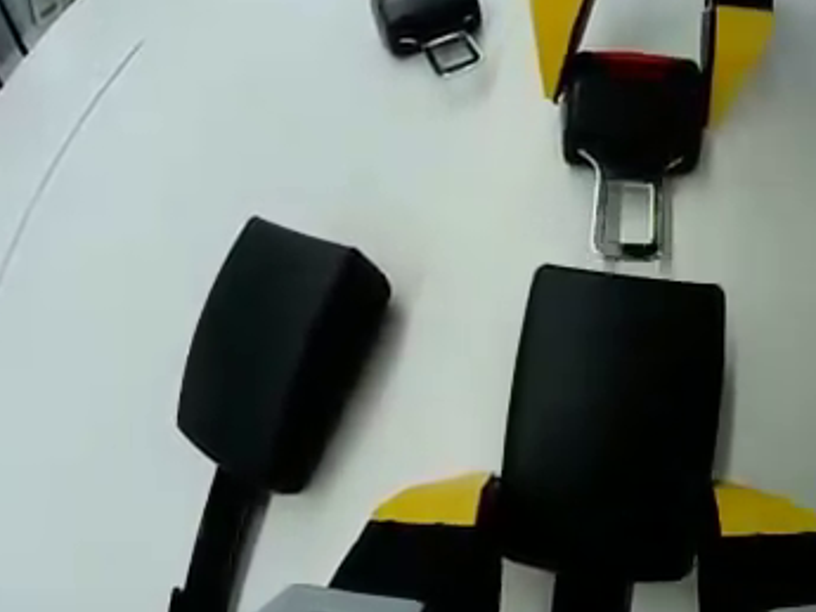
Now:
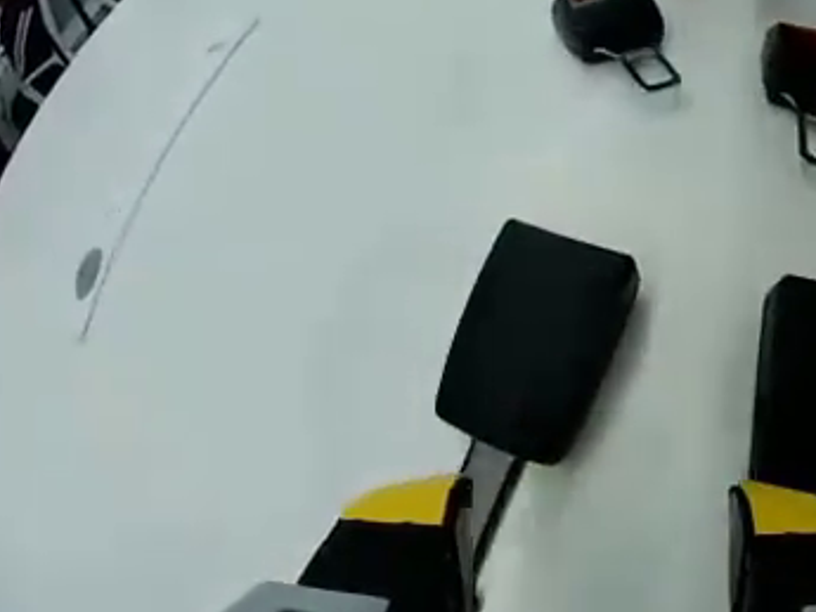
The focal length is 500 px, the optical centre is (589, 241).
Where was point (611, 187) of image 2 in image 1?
[390, 184]
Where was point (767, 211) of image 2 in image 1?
[563, 200]
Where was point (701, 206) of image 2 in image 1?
[483, 199]
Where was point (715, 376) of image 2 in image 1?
[476, 397]
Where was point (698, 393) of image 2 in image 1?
[455, 416]
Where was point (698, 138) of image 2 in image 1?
[496, 125]
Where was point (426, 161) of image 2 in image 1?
[233, 170]
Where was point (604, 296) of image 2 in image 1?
[324, 296]
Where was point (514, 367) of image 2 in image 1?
[236, 373]
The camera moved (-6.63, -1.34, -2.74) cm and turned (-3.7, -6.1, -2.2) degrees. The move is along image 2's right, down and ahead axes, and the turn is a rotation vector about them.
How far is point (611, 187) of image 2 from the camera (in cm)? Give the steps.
Same point in image 1: (390, 184)
Lens distortion: too large to triangulate
Depth by eye ≈ 21.6 cm
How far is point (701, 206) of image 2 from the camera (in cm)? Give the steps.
Same point in image 1: (483, 199)
Lens distortion: small
Without the rotation = (483, 199) rotated by (3.7, 6.1, 2.2) degrees = (539, 164)
Disparity in x = 539 − 701 = -162 px
Pixels from centre = 539 − 589 = -50 px
Depth = (focal length × move right − pixels from centre × move ahead) ÷ disparity = (500 × (-6.63) − (-50) × (-2.74)) ÷ (-162) = (-3315 − 137) ÷ (-162) = -3452 ÷ (-162) = 21.3 cm
